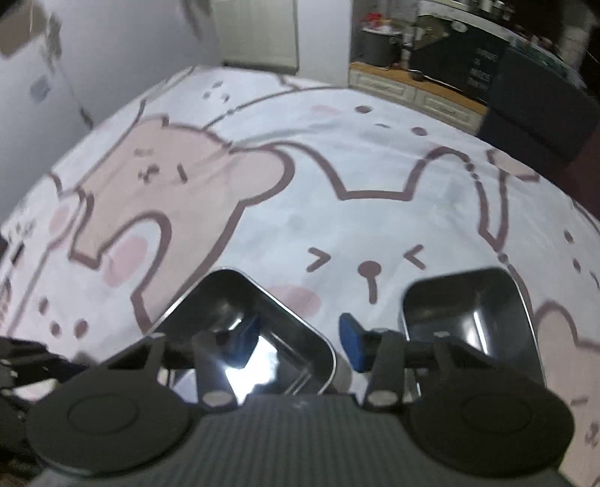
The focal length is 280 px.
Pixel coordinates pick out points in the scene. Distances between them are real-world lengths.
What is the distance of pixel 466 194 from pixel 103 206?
0.444 metres

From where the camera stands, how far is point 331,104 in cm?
37.4

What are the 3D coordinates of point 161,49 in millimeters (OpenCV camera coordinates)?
(-469, -692, 662)

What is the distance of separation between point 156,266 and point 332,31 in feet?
6.690

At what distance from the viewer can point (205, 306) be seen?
0.190 m

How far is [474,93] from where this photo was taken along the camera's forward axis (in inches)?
52.87

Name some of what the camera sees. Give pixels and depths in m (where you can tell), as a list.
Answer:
- white wall [113,45]
- low cabinet [413,94]: 1.586 m

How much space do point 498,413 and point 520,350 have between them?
0.173m

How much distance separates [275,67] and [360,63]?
80.4 centimetres

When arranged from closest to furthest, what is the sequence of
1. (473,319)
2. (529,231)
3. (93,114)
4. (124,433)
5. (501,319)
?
(124,433) < (501,319) < (473,319) < (529,231) < (93,114)

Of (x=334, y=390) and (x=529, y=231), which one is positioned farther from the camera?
(x=529, y=231)

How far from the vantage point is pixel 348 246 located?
245 mm

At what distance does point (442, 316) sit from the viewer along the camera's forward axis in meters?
0.205

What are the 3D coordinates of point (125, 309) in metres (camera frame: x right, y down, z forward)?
(-0.161, 0.051, 0.219)

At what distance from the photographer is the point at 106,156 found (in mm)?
349

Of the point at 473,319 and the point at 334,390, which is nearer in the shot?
the point at 334,390

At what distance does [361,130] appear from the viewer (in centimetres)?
33.6

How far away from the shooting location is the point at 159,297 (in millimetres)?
225
